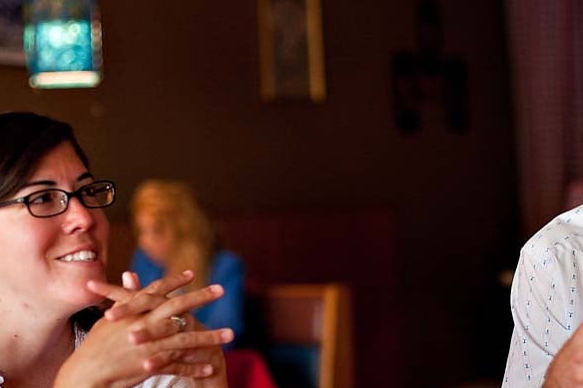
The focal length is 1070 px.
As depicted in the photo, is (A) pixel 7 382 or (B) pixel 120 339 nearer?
(B) pixel 120 339

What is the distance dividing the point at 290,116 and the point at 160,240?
4.13 ft

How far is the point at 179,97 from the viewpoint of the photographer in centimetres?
440

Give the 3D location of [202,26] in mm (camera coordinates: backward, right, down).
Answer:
(-4524, -373, -701)

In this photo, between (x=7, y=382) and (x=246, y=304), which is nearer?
(x=7, y=382)

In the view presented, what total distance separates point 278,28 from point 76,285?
3.61 m

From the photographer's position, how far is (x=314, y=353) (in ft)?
12.8

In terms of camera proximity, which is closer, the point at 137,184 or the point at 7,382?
the point at 7,382

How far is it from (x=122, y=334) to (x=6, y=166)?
32cm

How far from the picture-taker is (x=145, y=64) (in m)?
4.26

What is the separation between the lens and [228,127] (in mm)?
4620

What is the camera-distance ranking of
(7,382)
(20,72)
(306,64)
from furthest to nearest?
(306,64) → (20,72) → (7,382)

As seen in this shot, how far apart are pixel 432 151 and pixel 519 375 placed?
14.1 feet

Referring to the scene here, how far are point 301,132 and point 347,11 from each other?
0.68 meters

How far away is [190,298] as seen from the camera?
1.14m

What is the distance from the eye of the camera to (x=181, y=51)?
14.5ft

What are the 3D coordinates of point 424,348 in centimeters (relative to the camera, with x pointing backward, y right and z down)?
(-557, 70, 81)

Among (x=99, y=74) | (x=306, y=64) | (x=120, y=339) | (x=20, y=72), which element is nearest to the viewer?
(x=120, y=339)

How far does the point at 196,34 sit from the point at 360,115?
1.10m

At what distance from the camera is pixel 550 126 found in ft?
15.0

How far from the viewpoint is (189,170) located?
4430mm

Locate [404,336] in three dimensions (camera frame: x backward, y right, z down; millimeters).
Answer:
(-5435, 577, 727)

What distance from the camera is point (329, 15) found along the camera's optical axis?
16.8 feet
